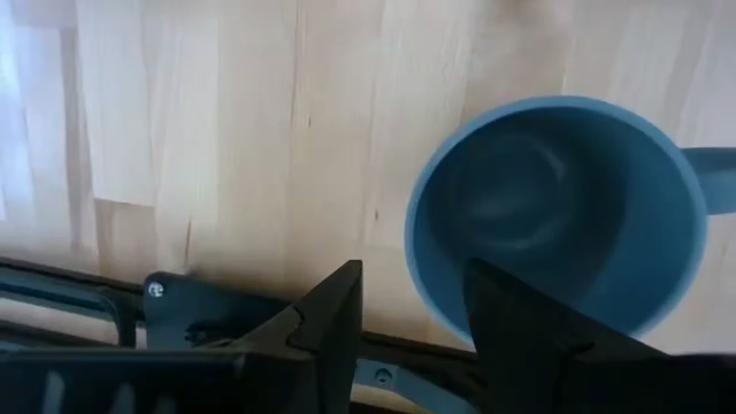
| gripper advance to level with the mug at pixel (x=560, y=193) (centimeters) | 7.5 |
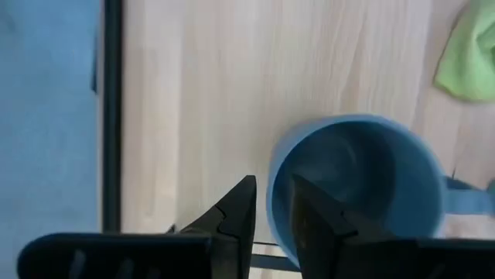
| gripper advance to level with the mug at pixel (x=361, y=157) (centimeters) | 8.1 |
